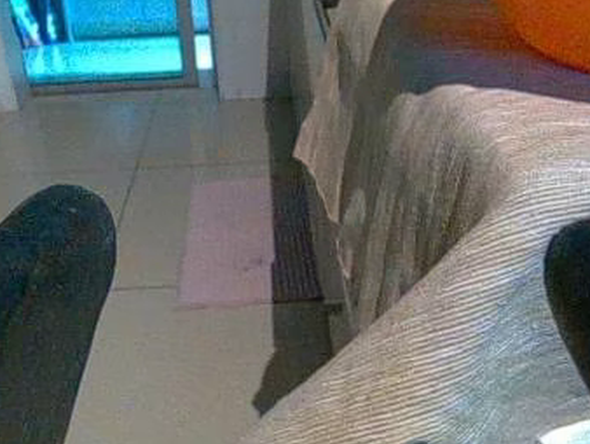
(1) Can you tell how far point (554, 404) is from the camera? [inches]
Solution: Its depth is about 8.7 inches.
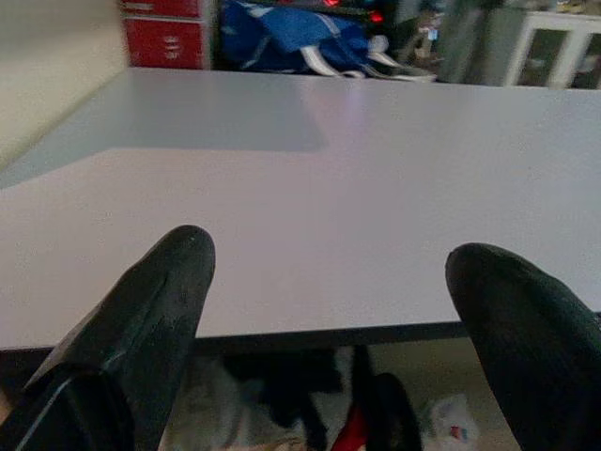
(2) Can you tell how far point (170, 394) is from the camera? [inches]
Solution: Its depth is about 2.9 inches.
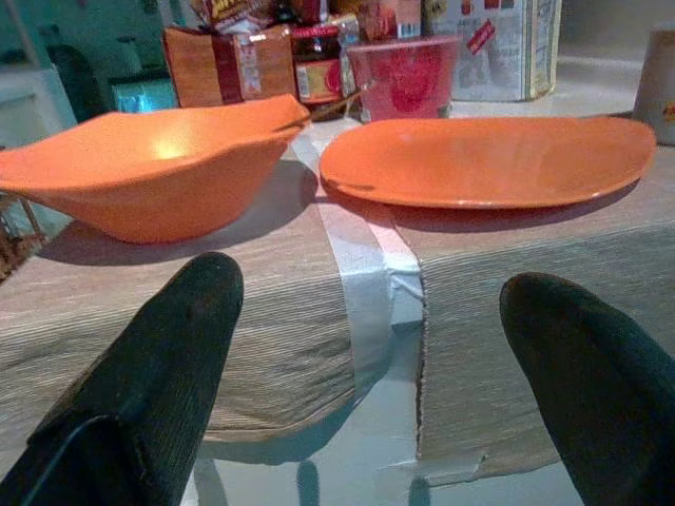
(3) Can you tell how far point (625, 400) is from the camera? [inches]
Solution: Its depth is about 2.5 inches.
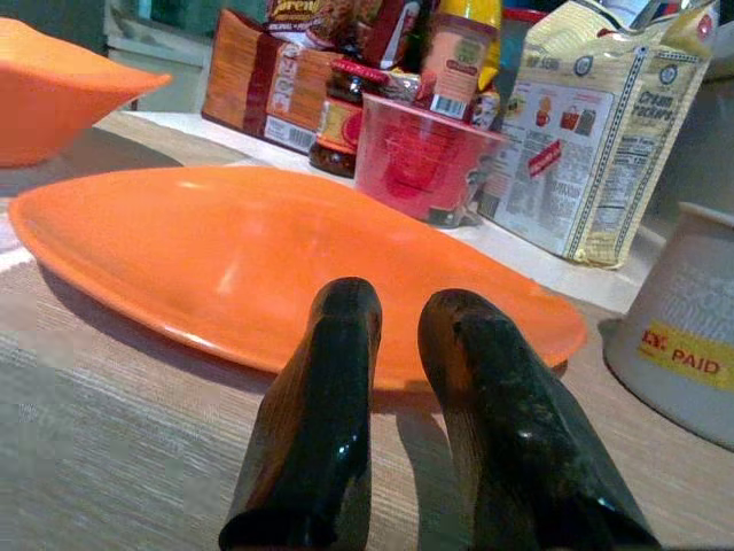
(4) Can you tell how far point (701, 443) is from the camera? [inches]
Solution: Its depth is about 6.9 inches.
